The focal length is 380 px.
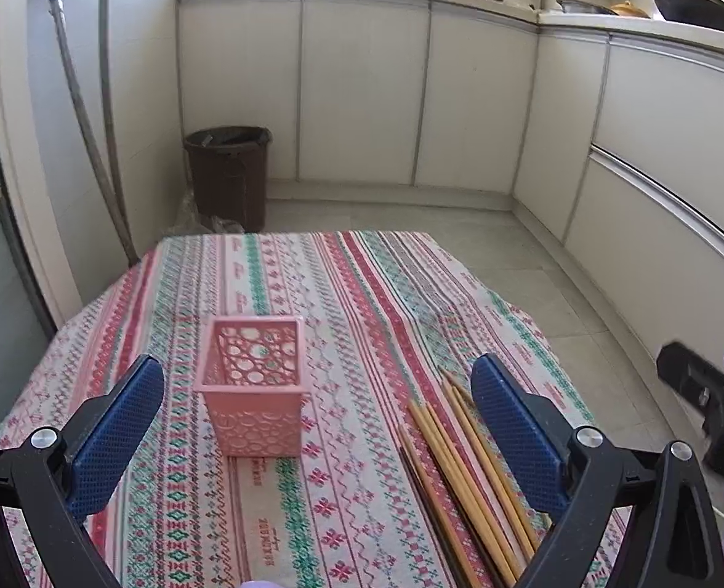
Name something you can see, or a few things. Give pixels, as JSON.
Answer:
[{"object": "pink basket", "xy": [252, 384]}]

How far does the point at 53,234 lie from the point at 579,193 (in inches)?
47.28

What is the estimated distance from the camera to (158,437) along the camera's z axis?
0.948 ft

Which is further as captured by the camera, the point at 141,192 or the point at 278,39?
the point at 278,39

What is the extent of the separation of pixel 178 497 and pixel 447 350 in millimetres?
314

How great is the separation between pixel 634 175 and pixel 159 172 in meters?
1.268

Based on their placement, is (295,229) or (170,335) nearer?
(170,335)

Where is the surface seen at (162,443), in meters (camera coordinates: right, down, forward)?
(-0.171, 0.138, 0.285)

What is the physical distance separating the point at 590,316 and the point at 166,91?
54.68 inches

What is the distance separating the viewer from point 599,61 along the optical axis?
2.400ft

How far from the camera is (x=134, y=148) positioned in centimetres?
76.6

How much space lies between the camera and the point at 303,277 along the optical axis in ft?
1.635

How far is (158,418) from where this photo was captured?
30.5 cm

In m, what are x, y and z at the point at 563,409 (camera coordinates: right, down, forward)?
(0.219, 0.128, 0.357)

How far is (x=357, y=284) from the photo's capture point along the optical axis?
1.637 ft

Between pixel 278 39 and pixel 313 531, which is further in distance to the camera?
pixel 278 39

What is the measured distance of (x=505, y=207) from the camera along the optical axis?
1373 millimetres

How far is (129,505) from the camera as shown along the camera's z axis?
230 millimetres
